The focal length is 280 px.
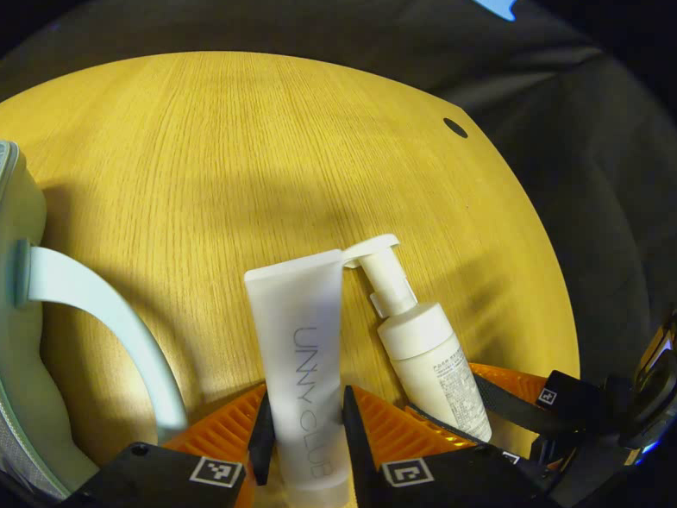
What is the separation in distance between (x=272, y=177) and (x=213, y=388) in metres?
0.178

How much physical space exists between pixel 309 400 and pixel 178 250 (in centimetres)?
12.7

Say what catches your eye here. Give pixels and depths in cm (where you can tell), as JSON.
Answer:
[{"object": "wooden desk", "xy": [241, 153], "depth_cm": 20.9}, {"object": "pale blue suitcase", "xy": [16, 309]}, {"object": "white tube", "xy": [301, 378], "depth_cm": 10.3}, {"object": "white pump bottle", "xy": [416, 344], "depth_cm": 15.6}]

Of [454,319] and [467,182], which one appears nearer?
[454,319]

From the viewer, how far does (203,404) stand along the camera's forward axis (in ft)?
0.394

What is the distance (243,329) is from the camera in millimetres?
150

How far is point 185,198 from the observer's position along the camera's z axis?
0.557ft

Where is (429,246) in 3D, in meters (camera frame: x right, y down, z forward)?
(0.087, -0.010, 0.252)

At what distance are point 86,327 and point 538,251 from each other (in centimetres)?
55.9

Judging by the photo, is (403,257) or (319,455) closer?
(319,455)

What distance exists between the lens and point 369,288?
199mm

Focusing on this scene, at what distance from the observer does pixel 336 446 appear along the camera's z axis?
10.5cm

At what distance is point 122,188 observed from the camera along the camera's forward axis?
15.1 centimetres

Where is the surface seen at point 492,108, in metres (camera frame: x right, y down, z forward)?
(0.391, -0.418, 0.515)

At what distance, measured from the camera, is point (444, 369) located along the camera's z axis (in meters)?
0.151

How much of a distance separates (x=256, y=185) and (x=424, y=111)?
1.237 feet

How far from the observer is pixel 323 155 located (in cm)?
24.7

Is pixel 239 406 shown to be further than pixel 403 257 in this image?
No
